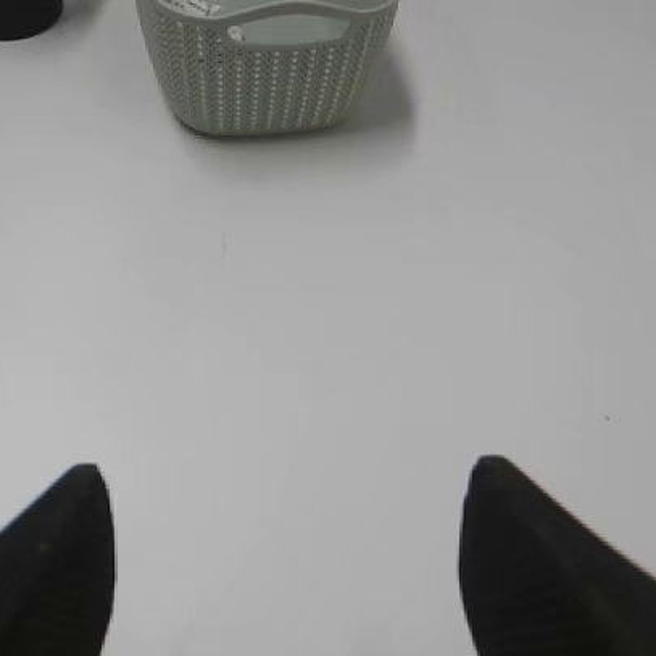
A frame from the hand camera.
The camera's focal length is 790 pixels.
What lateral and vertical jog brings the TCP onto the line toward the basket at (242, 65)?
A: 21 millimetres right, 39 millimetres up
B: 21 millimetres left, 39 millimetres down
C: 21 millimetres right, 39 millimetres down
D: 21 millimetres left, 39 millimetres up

D

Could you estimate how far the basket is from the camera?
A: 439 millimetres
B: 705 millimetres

A

